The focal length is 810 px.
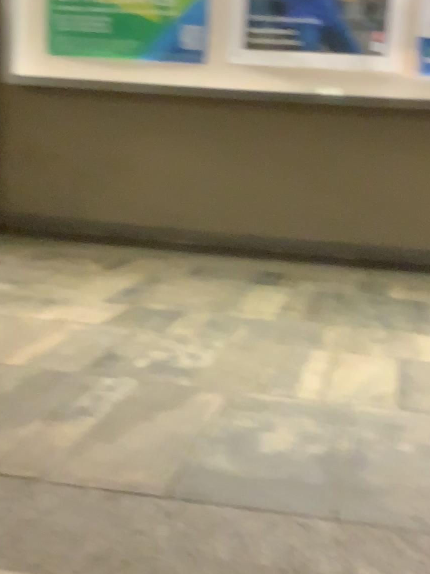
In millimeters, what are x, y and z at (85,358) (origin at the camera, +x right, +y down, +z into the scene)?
(-336, 186, 2118)

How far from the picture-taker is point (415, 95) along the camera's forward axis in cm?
367

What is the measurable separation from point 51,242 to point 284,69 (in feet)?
4.71

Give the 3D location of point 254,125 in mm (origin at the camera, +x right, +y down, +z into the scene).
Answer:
(197, -810, 4052)

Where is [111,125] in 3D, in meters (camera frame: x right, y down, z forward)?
(-0.53, -0.83, 4.22)

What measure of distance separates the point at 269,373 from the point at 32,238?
2401mm

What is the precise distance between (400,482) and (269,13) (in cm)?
294

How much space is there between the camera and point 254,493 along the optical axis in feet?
4.62

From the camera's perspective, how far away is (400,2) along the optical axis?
12.2 feet

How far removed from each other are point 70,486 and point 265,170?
2.89 meters

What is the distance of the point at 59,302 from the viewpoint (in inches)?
107

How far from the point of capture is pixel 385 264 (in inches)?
156

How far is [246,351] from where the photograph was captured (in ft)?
7.51

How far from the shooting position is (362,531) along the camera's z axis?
1.26 m

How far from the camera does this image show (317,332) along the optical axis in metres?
2.57

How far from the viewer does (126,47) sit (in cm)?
413
